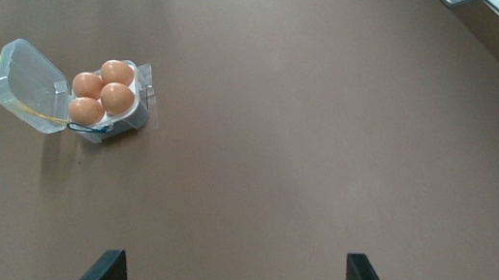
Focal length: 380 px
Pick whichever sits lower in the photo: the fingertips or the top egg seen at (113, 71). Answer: the fingertips
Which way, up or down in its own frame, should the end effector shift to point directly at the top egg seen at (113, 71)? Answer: up
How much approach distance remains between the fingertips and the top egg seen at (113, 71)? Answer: roughly 0.351 metres
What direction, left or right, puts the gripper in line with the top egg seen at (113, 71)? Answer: left
